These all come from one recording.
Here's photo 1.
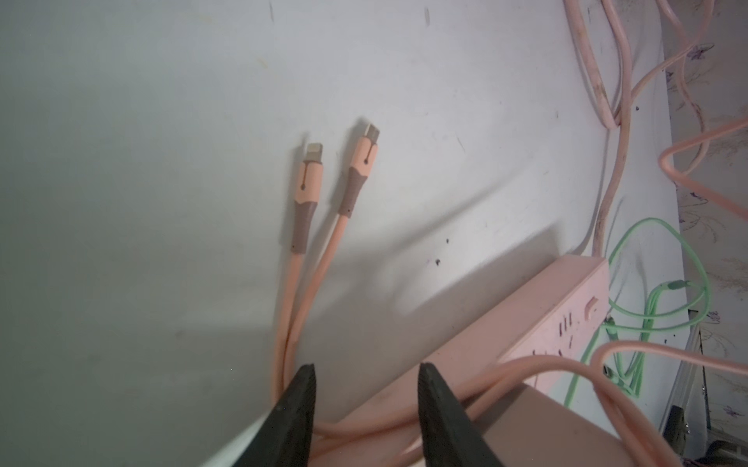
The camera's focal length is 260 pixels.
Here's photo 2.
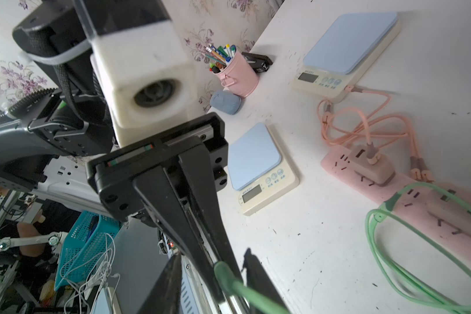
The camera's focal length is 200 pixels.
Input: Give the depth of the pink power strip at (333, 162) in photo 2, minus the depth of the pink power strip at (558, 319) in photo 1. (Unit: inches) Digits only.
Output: 6.9
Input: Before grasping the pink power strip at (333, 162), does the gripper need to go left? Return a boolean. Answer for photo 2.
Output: False
